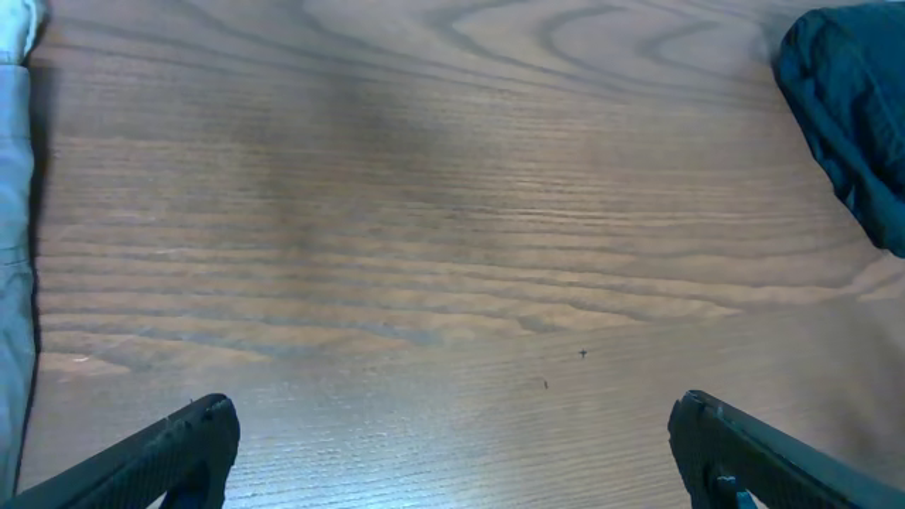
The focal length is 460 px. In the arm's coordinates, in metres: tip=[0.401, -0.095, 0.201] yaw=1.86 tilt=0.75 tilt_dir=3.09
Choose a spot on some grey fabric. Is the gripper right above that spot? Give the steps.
Grey fabric: at (17, 277)
Going straight down, the gripper lands at: (354, 384)
Offset right in the picture ≈ -0.178 m
Offset up in the picture ≈ 0.053 m
Picture right, in the arm's axes = (cos(yaw), sin(yaw)) = (cos(1.86), sin(1.86)) = (-0.285, 0.958)
Picture up, in the arm's axes = (-sin(yaw), cos(yaw)) = (-0.958, -0.285)
Move = offset right × picture right + offset up × picture up = -0.178 × (-0.285, 0.958) + 0.053 × (-0.958, -0.285) = (0.000, -0.186) m
New position = tip + move = (0.401, -0.095) + (0.000, -0.186) = (0.401, -0.281) m
Distance to move = √(0.000² + (-0.186)²) = 0.186 m
Lined up (within 0.02 m)? 0.186 ≥ 0.02, so no
